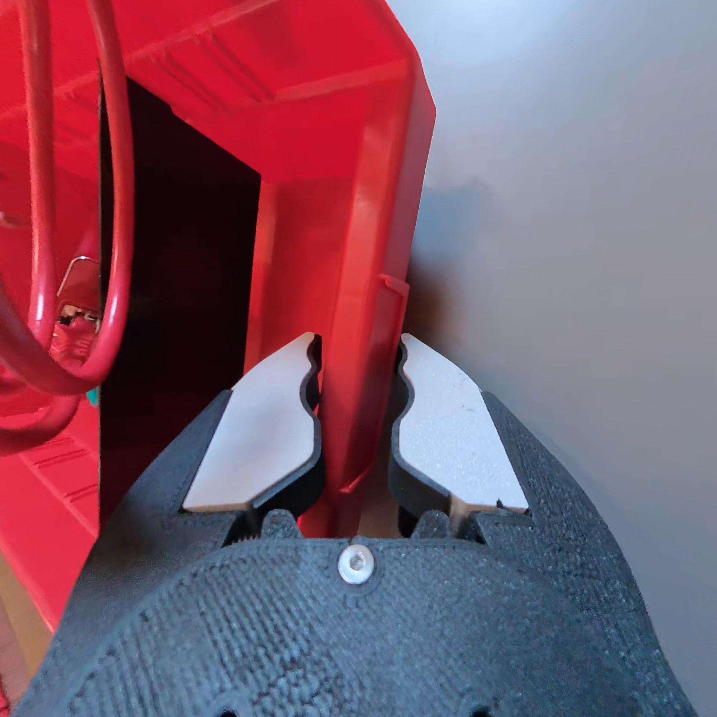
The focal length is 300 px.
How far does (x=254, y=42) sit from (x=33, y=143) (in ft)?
0.235

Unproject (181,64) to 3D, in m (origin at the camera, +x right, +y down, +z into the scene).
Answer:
(-0.060, -0.099, 0.102)

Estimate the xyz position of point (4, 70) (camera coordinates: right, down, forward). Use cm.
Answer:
(-15.2, -12.4, 12.9)

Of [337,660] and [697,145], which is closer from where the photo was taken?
[337,660]

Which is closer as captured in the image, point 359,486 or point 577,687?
point 577,687

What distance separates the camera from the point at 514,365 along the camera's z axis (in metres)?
0.124

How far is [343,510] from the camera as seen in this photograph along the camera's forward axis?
4.47 inches

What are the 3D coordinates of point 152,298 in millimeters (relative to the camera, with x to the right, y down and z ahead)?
(-88, -26, 128)

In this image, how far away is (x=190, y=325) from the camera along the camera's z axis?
0.487 feet

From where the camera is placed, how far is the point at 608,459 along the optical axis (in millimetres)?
111

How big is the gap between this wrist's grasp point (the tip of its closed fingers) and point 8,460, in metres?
0.231

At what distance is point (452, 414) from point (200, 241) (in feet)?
0.442

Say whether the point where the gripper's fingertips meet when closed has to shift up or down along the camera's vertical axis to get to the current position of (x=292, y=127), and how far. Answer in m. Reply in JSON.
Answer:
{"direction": "up", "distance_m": 0.083}

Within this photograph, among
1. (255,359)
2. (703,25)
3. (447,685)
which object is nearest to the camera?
(447,685)

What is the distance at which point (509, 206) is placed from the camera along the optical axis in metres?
0.122

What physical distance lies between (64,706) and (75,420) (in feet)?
0.877

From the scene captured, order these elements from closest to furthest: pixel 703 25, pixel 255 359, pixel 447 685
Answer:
pixel 447 685, pixel 703 25, pixel 255 359

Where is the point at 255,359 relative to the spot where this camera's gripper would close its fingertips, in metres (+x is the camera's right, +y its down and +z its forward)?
(-0.062, 0.009, 0.039)

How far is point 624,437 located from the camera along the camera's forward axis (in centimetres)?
10.8

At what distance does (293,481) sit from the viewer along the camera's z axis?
6.8 cm

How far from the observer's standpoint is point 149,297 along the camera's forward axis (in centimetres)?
12.7

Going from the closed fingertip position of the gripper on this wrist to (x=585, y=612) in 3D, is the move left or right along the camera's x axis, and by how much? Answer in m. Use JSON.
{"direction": "right", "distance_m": 0.036}

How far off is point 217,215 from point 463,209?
0.377 ft

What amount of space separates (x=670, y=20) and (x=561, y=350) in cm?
10.9

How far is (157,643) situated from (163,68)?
0.521 feet

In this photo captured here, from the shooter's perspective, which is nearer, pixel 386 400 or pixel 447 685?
pixel 447 685

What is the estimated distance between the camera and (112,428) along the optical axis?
0.420ft
